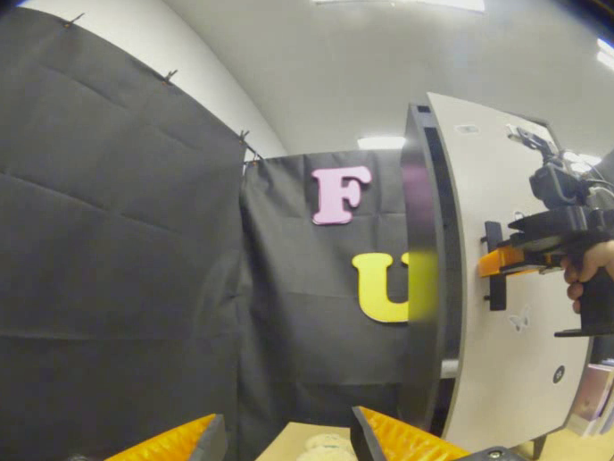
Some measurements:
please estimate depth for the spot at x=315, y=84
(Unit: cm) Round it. Close to 231 centimetres.
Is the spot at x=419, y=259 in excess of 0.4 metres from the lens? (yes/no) Yes.
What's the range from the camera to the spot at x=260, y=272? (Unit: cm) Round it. Estimated at 123 centimetres.
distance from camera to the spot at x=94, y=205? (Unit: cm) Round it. The depth is 63 centimetres.
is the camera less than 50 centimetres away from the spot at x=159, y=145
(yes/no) No.
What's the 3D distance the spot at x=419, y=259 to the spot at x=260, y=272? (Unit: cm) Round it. 75 centimetres or so.
